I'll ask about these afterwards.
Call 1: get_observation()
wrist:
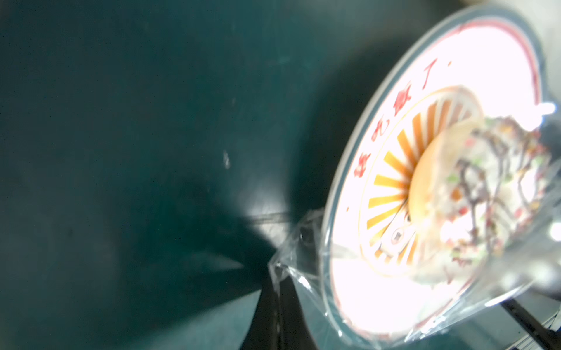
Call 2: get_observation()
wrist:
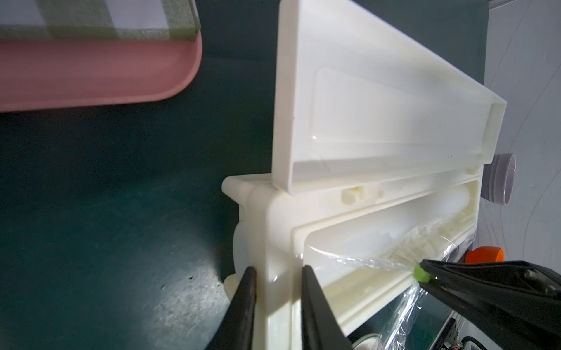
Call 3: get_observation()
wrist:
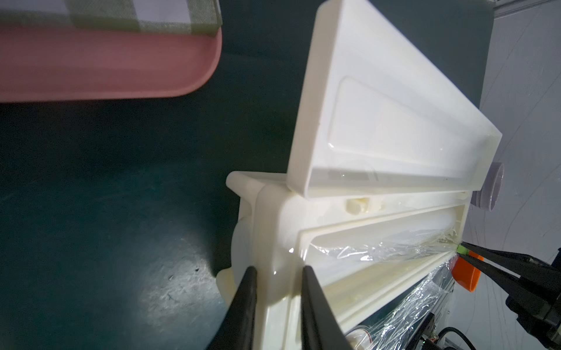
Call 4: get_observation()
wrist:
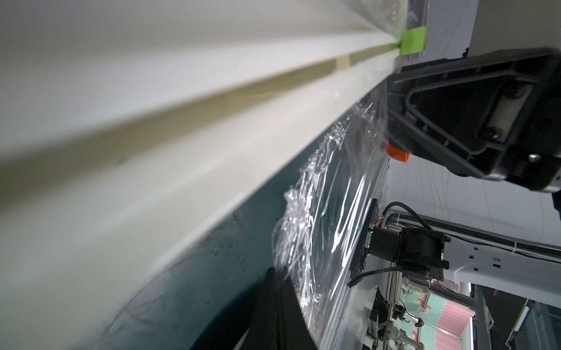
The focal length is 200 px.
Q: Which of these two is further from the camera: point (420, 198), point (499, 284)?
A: point (420, 198)
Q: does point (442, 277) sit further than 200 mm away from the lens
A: yes
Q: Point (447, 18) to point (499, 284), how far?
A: 472 mm
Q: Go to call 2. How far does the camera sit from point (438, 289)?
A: 174 mm
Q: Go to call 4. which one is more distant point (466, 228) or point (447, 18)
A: point (466, 228)
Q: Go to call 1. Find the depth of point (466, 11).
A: 78 mm
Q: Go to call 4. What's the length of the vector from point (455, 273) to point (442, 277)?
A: 21 mm
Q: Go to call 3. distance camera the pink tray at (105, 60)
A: 95 mm
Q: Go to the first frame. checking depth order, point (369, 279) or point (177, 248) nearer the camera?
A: point (177, 248)
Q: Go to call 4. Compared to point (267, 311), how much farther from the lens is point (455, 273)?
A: 276 mm
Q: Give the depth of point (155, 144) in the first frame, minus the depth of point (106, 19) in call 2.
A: -32 mm
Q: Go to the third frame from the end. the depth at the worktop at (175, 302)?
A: 135 mm
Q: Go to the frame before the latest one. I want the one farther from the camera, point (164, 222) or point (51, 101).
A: point (164, 222)
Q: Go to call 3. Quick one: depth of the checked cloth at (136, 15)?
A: 93 mm
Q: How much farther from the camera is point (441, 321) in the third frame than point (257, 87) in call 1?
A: 561 mm
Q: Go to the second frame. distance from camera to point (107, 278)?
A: 114 mm
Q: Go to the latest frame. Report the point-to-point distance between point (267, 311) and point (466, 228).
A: 831 mm
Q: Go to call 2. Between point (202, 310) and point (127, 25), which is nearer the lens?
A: point (127, 25)
